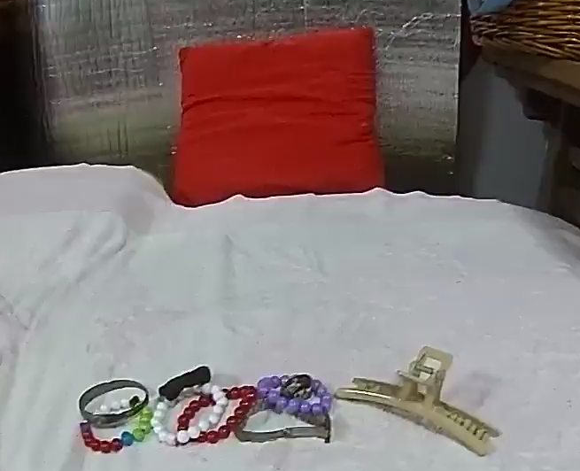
how far away is pixel <156, 167> from the camera in this shot
(A) 2.341 meters
(B) 1.283 meters
(B)
What depth does the camera see pixel <19, 98> at?
(A) 0.297 meters
(B) 1.203 meters
(C) 0.598 meters
(D) 2.421 meters
(B)
Can you see whether pixel <283, 414> or pixel <566, 139> is farther from the camera?
(A) pixel <566, 139>
(B) pixel <283, 414>
(A)
